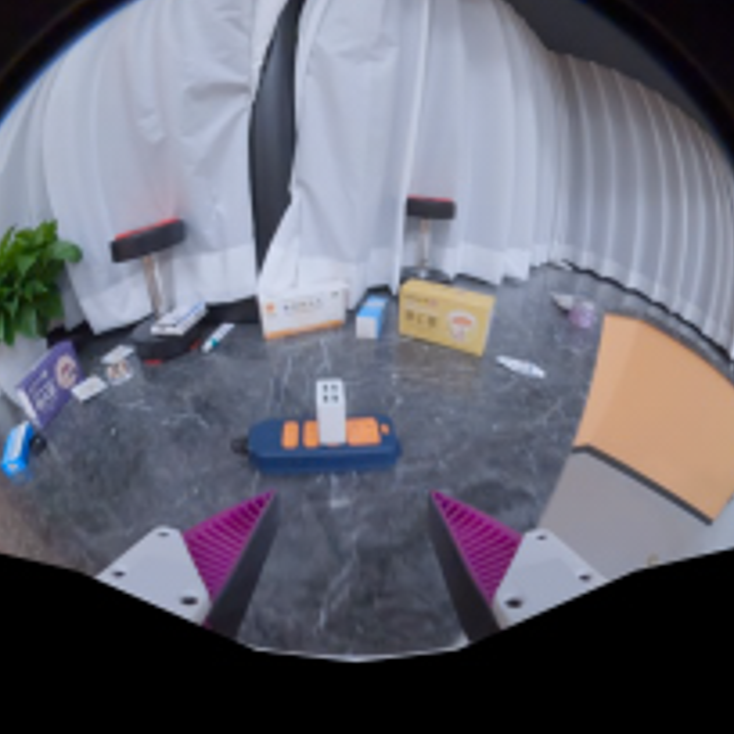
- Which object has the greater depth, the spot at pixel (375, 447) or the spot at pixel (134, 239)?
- The spot at pixel (134, 239).
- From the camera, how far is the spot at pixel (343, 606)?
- 20.5 cm.
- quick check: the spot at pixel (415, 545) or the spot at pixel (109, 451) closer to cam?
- The spot at pixel (415, 545).
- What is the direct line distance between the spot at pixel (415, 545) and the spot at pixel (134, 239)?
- 61.4 cm.
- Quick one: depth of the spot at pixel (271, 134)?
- 47.1 cm.
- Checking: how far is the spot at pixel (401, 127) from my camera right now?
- 55.6 cm.
